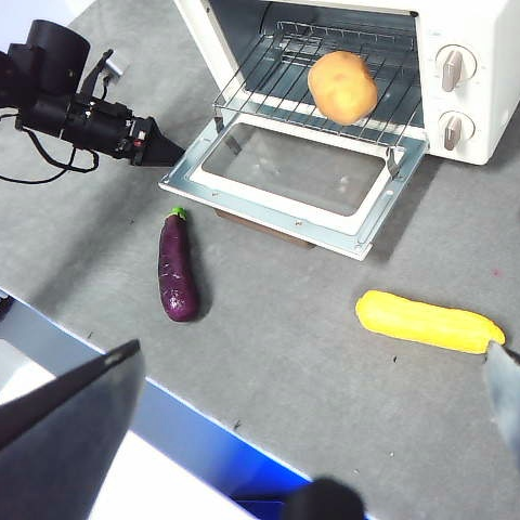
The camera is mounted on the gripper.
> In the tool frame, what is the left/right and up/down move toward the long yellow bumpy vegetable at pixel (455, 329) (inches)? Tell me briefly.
Shift 4.8 in to the right and 5.6 in down.
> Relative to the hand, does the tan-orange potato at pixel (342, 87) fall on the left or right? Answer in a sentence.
To line up with the tan-orange potato at pixel (342, 87), the gripper must shift right.
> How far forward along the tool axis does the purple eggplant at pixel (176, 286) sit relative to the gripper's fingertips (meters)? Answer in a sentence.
For the fingertips to be even with the purple eggplant at pixel (176, 286), the arm must advance 0.360 m.
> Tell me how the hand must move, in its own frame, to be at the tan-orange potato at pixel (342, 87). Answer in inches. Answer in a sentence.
The gripper should go 1.1 in to the right, 2.2 in up and 15.4 in forward.
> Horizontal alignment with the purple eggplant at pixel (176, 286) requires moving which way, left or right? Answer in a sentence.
In this image, the purple eggplant at pixel (176, 286) sits on the gripper's left.
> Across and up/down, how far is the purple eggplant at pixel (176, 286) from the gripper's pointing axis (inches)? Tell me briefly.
Move 5.9 in to the left and 5.7 in down.
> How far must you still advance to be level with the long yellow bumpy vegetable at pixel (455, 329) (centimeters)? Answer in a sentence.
In the pointing direction, the distance still to close between the jaws and the long yellow bumpy vegetable at pixel (455, 329) is 26.1 cm.
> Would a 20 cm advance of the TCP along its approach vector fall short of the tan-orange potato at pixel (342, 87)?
Yes
